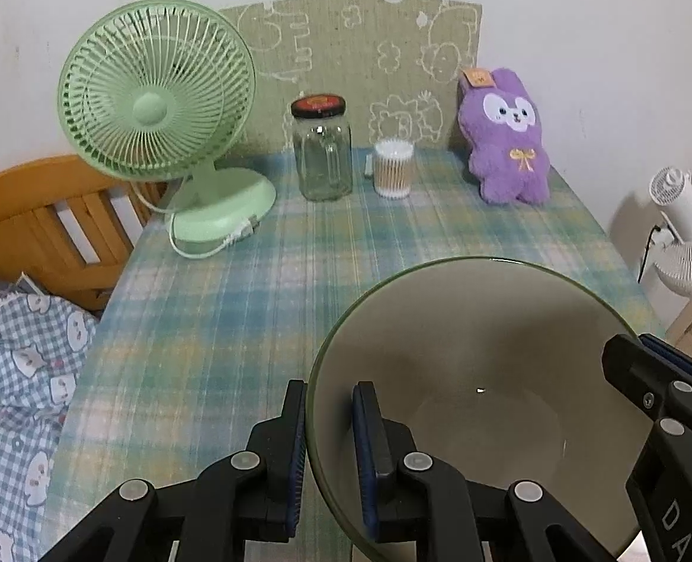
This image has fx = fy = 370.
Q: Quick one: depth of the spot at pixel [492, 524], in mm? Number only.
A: 61
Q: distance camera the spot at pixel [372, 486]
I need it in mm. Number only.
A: 71
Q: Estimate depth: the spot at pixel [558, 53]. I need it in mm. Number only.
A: 447
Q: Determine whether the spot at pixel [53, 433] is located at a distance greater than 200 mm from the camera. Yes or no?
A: yes
